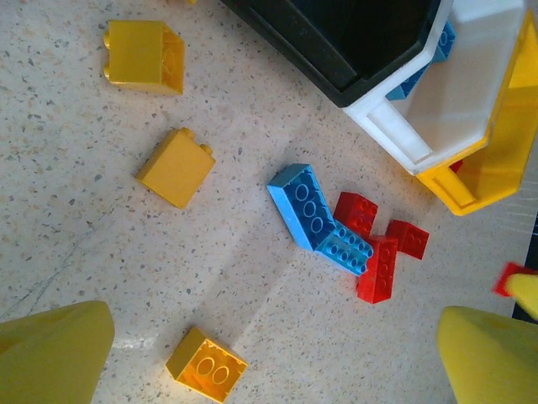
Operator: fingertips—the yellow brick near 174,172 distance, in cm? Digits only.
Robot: 12.8
